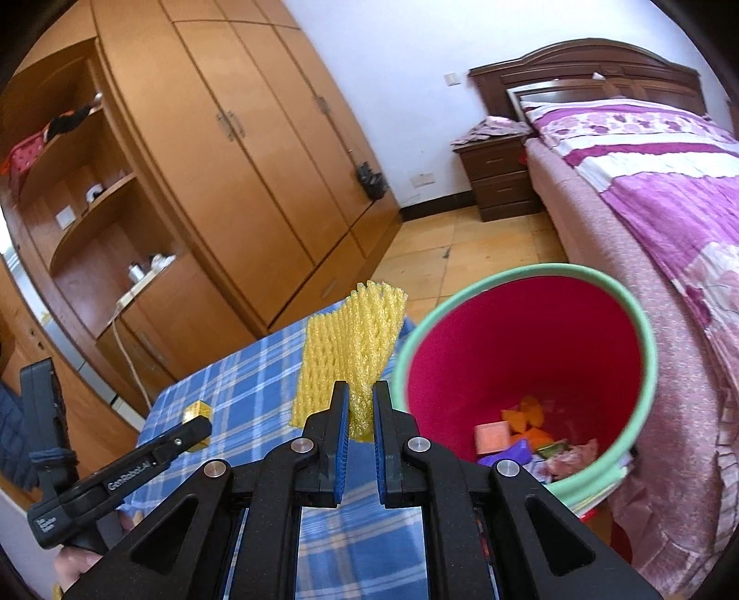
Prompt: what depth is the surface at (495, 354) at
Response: Depth: 34.5 cm.

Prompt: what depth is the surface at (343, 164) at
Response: Depth: 154.7 cm.

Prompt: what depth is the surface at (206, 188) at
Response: Depth: 82.7 cm.

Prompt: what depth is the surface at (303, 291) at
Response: Depth: 121.3 cm.

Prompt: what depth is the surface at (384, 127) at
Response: Depth: 175.5 cm.

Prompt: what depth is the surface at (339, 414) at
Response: Depth: 9.7 cm.

